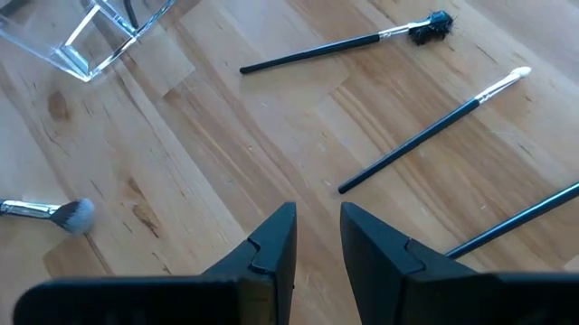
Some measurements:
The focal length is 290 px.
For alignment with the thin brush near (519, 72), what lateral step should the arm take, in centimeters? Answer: 13.6 centimeters to the right
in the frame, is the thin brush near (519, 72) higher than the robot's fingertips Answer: yes
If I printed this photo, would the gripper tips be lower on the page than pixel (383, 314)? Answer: no
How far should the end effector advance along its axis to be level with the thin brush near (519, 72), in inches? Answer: 4.0 inches
